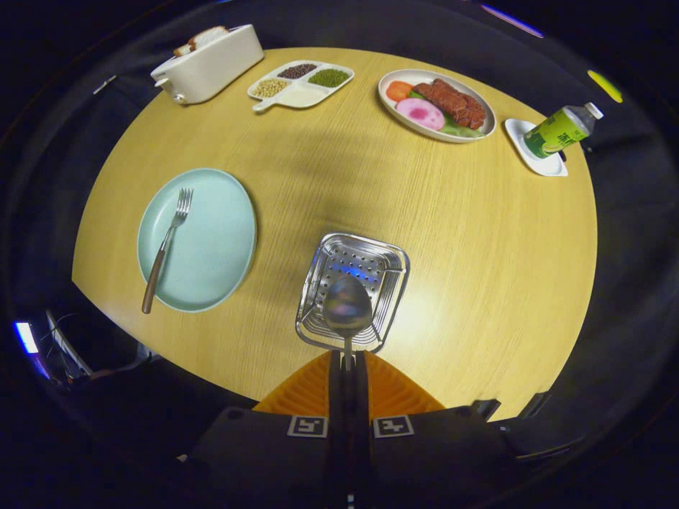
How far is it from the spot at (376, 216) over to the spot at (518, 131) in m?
about 0.337 m
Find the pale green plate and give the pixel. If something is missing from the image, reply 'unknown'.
(211, 243)
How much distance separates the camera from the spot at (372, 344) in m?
about 0.258 m
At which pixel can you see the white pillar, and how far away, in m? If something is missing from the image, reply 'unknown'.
unknown
